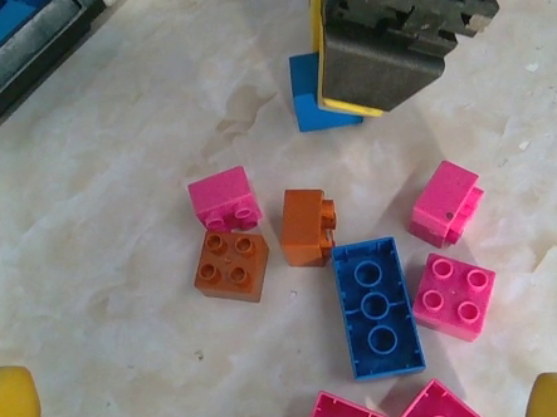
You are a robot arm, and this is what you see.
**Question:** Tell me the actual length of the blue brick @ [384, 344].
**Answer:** around 6.3 centimeters

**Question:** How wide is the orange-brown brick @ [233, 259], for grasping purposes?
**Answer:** around 3.4 centimeters

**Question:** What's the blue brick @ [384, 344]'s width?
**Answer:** around 3.2 centimeters

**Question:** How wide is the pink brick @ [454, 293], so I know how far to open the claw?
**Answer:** around 3.1 centimeters

